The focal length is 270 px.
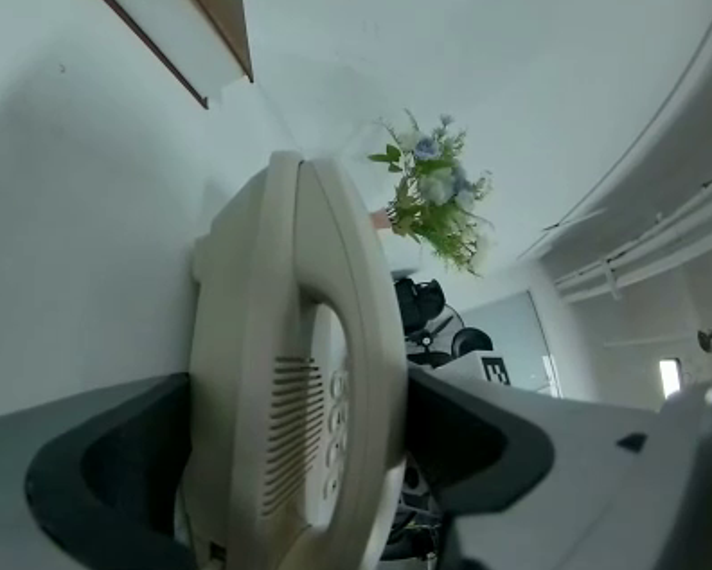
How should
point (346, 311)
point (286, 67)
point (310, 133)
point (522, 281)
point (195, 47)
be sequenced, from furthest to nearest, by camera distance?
point (522, 281), point (310, 133), point (286, 67), point (195, 47), point (346, 311)

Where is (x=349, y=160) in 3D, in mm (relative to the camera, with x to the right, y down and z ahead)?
(-8, -289, 597)

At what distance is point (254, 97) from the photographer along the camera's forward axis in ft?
0.994

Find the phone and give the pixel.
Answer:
[301,421]

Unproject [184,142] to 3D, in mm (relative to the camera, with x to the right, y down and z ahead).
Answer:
(-107, -89, 133)

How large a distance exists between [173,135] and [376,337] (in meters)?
0.161

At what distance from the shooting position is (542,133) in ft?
2.217

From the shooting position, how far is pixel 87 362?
0.061m

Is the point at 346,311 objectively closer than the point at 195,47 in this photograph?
Yes

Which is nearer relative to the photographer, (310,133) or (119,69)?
(119,69)

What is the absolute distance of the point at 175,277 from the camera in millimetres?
111

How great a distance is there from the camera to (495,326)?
9.464 feet

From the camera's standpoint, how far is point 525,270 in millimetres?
2890

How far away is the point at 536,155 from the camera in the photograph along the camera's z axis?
0.786 m

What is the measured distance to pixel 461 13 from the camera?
30.2 centimetres

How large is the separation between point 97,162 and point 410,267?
1726 millimetres

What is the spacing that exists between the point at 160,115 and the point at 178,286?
0.104 m

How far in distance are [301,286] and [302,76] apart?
1.434 feet
